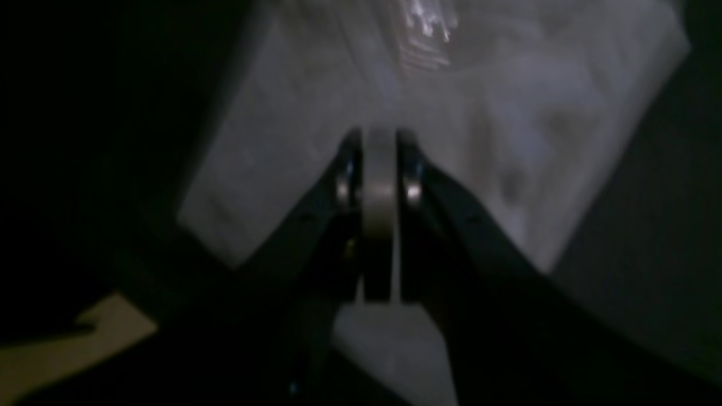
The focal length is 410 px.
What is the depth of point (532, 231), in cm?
20.6
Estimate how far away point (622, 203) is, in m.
0.197
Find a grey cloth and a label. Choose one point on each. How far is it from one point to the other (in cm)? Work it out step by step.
Grey cloth: pixel (446, 87), depth ≈ 21.3 cm
Label: pixel (423, 17), depth ≈ 21.9 cm
Gap in the image plane ≈ 4.1 cm
Depth gap = 21.9 - 21.3 = 0.6 cm
Distance = √(gap in the image plane² + depth gap²) = √(4.1² + 0.6²) = 4.1 cm
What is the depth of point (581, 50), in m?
0.205
